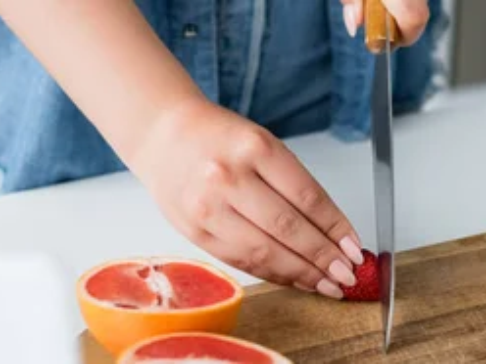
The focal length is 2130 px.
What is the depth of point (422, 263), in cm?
134.8
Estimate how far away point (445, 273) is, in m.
1.334
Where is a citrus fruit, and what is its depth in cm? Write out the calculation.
Pixel: (155, 300)
Opposite edges: (79, 304), (243, 294)
Size in the image = sqrt((243 - 79)^2 + (304 - 294)^2) = 164 px
Real size ≈ 9.6 cm
Distance from the camera = focal length * real size / size in the image = 2130 * 9.6 / 164 = 124.7 cm
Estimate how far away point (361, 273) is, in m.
1.278
